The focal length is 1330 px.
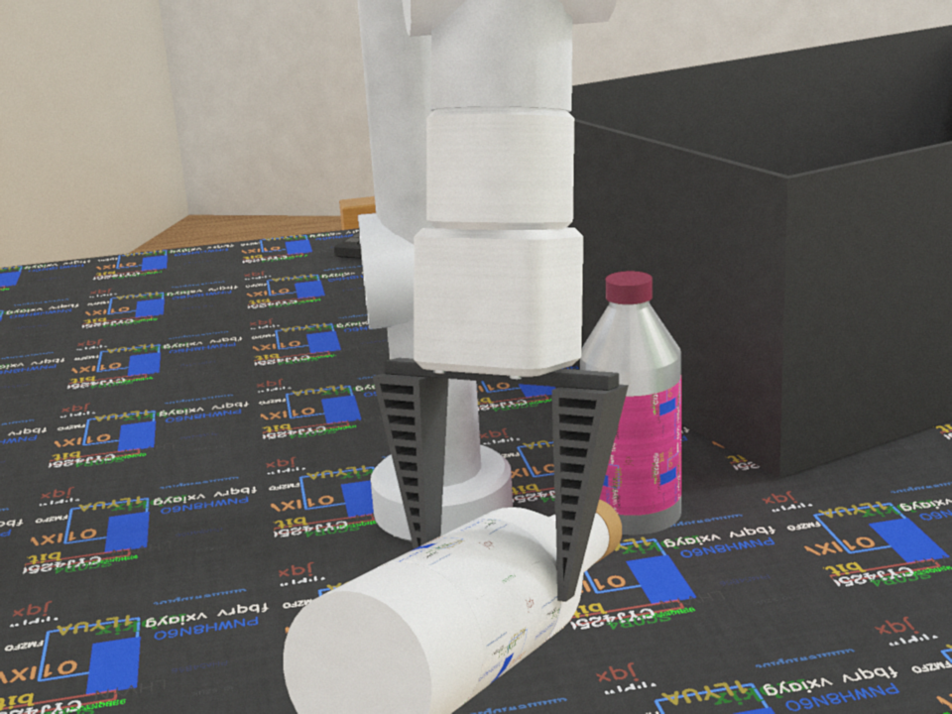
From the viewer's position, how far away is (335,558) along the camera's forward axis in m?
0.89

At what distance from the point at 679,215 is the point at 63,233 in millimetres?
3436

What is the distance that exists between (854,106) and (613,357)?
693 mm

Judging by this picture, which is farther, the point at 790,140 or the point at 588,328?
the point at 790,140

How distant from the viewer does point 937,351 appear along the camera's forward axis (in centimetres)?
100.0

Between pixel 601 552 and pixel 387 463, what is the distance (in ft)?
1.07

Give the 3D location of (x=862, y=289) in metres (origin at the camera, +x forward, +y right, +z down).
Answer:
(0.942, 0.273, -0.048)

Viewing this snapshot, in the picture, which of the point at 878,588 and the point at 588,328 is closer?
the point at 878,588

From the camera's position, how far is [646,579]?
844mm

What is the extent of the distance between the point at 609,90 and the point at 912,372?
0.42 m

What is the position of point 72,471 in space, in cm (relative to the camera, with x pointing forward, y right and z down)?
(104.3, -31.6, 9.0)

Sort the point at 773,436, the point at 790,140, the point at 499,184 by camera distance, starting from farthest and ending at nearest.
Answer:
the point at 790,140 > the point at 773,436 > the point at 499,184

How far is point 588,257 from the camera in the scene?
3.677ft

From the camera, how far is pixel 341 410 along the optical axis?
3.693ft

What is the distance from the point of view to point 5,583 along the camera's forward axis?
2.908 ft

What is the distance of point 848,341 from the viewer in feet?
3.12

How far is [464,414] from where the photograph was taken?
894mm
